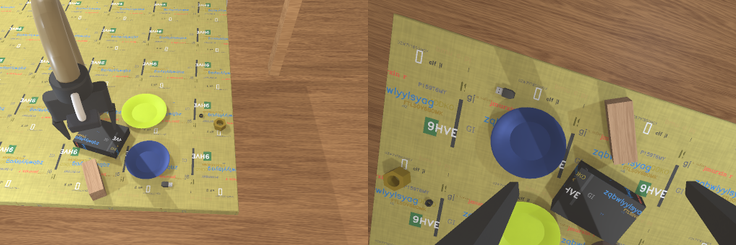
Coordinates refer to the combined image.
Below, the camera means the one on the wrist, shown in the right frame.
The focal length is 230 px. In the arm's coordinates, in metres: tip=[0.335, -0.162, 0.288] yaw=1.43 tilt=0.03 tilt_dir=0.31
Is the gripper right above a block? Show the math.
Block: pixel (621, 130)
Spot straight below the gripper: (586, 100)
Gap right in the picture ≈ 0.057 m
Gap up in the picture ≈ -0.045 m
Picture right, in the arm's axes = (cos(yaw), sin(yaw)) = (cos(1.43), sin(1.43)) = (0.140, 0.990)
Picture up, in the arm's axes = (-sin(yaw), cos(yaw)) = (-0.990, 0.140)
Move = gap right × picture right + gap up × picture up = 0.057 × (0.140, 0.990) + (-0.045) × (-0.990, 0.140) = (0.053, 0.050) m
Goal = tip + move = (0.335, -0.162) + (0.053, 0.050) = (0.388, -0.112) m
Distance to move = √(0.053² + 0.050²) = 0.073 m
Lined up (within 0.02 m)? 0.073 ≥ 0.02, so no
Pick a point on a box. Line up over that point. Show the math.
Box: pixel (597, 203)
Spot straight below the gripper: (586, 100)
Gap right in the picture ≈ 0.018 m
Gap up in the picture ≈ -0.195 m
Picture right, in the arm's axes = (cos(yaw), sin(yaw)) = (cos(1.43), sin(1.43)) = (0.140, 0.990)
Picture up, in the arm's axes = (-sin(yaw), cos(yaw)) = (-0.990, 0.140)
Move = gap right × picture right + gap up × picture up = 0.018 × (0.140, 0.990) + (-0.195) × (-0.990, 0.140) = (0.196, -0.009) m
Goal = tip + move = (0.335, -0.162) + (0.196, -0.009) = (0.531, -0.171) m
Distance to move = √(0.196² + (-0.009)²) = 0.196 m
Already lined up (within 0.02 m)? 0.196 ≥ 0.02, so no
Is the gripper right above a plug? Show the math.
Plug: pixel (505, 92)
Spot straight below the gripper: (586, 100)
Gap right in the picture ≈ -0.147 m
Gap up in the picture ≈ 0.018 m
Picture right, in the arm's axes = (cos(yaw), sin(yaw)) = (cos(1.43), sin(1.43)) = (0.140, 0.990)
Picture up, in the arm's axes = (-sin(yaw), cos(yaw)) = (-0.990, 0.140)
Move = gap right × picture right + gap up × picture up = -0.147 × (0.140, 0.990) + 0.018 × (-0.990, 0.140) = (-0.038, -0.143) m
Goal = tip + move = (0.335, -0.162) + (-0.038, -0.143) = (0.297, -0.305) m
Distance to move = √((-0.038)² + (-0.143)²) = 0.148 m
Lined up (within 0.02 m)? 0.148 ≥ 0.02, so no
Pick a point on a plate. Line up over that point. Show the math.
Plate: pixel (528, 142)
Spot straight below the gripper: (586, 100)
Gap right in the picture ≈ -0.115 m
Gap up in the picture ≈ -0.081 m
Picture right, in the arm's axes = (cos(yaw), sin(yaw)) = (cos(1.43), sin(1.43)) = (0.140, 0.990)
Picture up, in the arm's axes = (-sin(yaw), cos(yaw)) = (-0.990, 0.140)
Move = gap right × picture right + gap up × picture up = -0.115 × (0.140, 0.990) + (-0.081) × (-0.990, 0.140) = (0.064, -0.125) m
Goal = tip + move = (0.335, -0.162) + (0.064, -0.125) = (0.399, -0.287) m
Distance to move = √(0.064² + (-0.125)²) = 0.140 m
Already lined up (within 0.02 m)? 0.140 ≥ 0.02, so no
